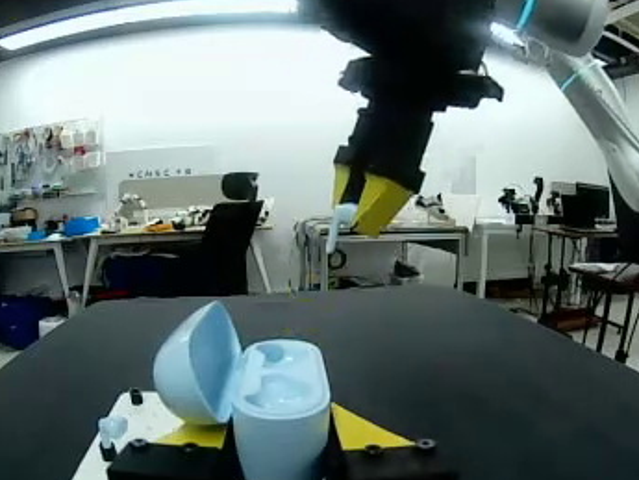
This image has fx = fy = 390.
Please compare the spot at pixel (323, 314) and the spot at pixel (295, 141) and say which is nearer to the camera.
The spot at pixel (323, 314) is closer to the camera.

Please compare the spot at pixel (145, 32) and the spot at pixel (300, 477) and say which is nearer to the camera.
The spot at pixel (300, 477) is closer to the camera.

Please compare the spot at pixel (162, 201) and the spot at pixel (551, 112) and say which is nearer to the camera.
The spot at pixel (162, 201) is closer to the camera.

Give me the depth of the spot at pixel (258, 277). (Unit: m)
Its depth is about 2.92 m.

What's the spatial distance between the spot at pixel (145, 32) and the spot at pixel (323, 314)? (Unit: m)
3.30 m

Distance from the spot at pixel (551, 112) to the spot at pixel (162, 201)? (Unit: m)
I get 3.78 m.

